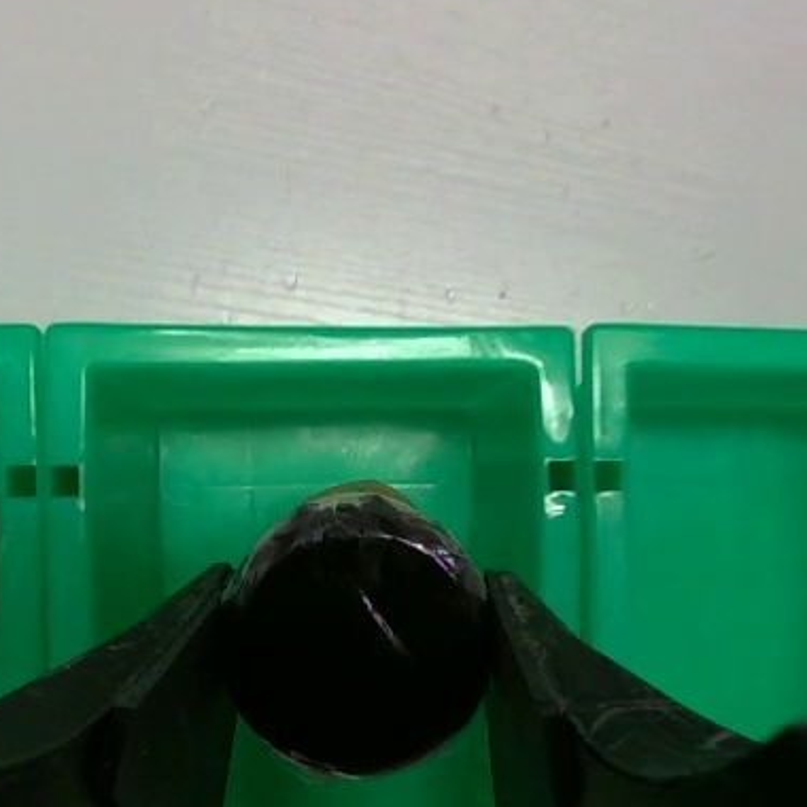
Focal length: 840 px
Prompt: Depth reading at the dark round bottle? Tell me briefly.
Response: The distance from the camera to the dark round bottle is 11.8 cm.

Prompt: how wide the dark round bottle is? Tell me briefly.
Response: Side to side, the width of the dark round bottle is about 4.0 cm.

